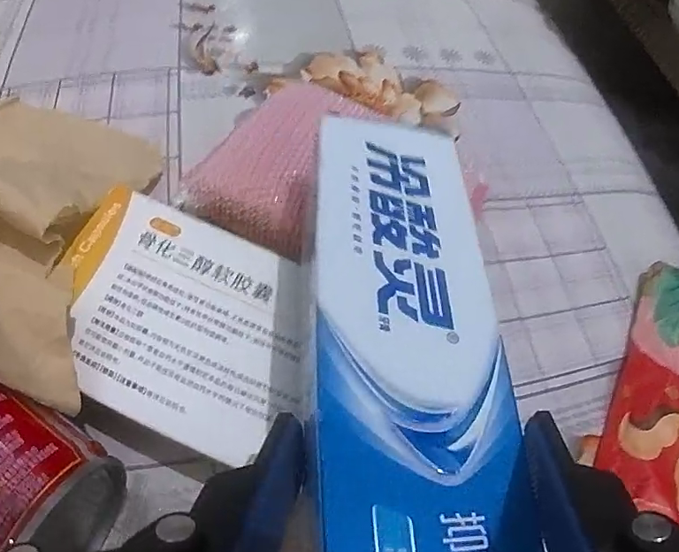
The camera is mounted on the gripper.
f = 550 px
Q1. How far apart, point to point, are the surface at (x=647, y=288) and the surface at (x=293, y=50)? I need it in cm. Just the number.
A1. 22.6

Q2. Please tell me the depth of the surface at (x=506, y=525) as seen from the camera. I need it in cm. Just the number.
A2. 9.3

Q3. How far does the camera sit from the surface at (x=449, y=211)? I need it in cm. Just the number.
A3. 15.0

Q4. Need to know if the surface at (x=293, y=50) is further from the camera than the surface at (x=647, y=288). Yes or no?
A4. Yes.

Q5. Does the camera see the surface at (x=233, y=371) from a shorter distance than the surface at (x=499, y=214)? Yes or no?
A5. Yes.

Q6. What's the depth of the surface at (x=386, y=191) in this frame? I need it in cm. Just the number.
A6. 15.0

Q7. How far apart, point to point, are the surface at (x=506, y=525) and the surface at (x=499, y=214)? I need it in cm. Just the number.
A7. 18.1

